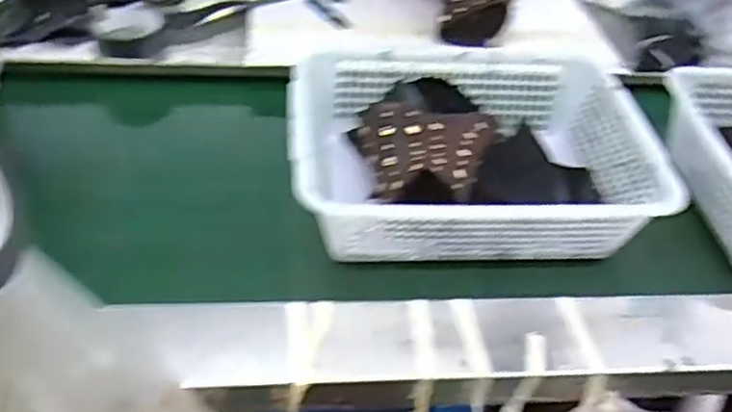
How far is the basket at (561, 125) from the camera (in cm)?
79.1
